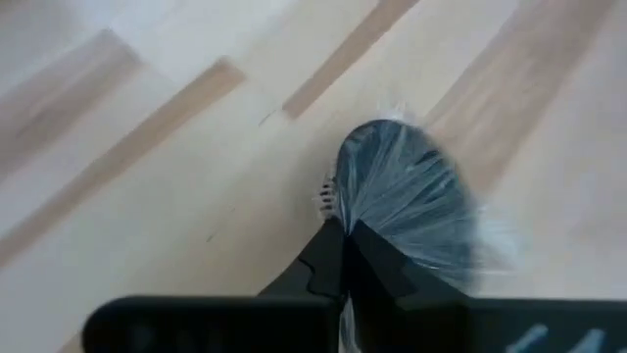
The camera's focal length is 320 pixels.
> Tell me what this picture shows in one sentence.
A black gripper is at a dark item in clear, crinkled plastic wrapping, above a light wooden surface with darker brown strips.
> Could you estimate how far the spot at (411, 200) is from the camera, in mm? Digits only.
136
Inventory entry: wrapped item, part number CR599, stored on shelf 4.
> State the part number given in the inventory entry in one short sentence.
The part number is CR599.
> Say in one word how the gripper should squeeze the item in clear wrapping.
Gently
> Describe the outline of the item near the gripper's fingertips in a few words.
Rounded, roughly oval
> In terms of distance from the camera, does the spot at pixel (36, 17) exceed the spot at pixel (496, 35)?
nope
